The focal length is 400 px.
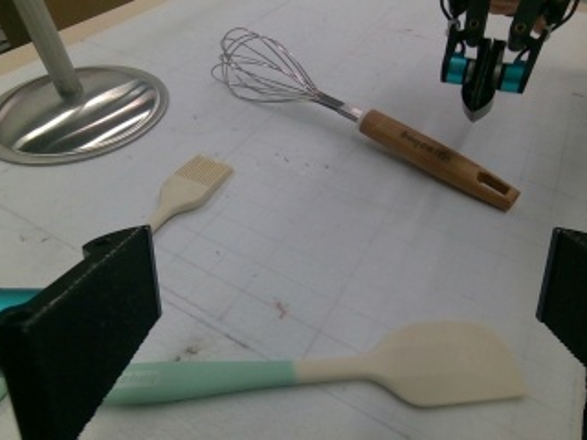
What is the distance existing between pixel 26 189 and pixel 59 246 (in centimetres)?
6.5

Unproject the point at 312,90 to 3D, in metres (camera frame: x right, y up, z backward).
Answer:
(0.017, 0.112, -0.346)

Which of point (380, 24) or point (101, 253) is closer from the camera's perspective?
point (101, 253)

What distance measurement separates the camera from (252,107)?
0.34m

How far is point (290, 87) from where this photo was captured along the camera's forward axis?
1.201 ft

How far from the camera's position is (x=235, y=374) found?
0.18m

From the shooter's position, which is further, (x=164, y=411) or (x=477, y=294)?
(x=477, y=294)

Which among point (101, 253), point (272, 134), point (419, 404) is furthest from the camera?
point (272, 134)

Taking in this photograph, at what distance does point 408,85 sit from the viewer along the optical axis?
0.37 metres

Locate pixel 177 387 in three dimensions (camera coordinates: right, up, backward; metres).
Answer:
(-0.052, -0.075, -0.180)

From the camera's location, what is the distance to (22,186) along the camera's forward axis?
0.28 meters

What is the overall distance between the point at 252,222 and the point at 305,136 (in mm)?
99

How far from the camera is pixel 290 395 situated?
181 mm

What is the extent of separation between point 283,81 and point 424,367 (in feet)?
0.93

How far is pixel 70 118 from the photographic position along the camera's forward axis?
32.0cm

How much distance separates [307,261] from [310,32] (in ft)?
1.06

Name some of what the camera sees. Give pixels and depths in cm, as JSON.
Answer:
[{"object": "wooden handle", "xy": [431, 154], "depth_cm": 27.2}]

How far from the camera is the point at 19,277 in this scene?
0.23m
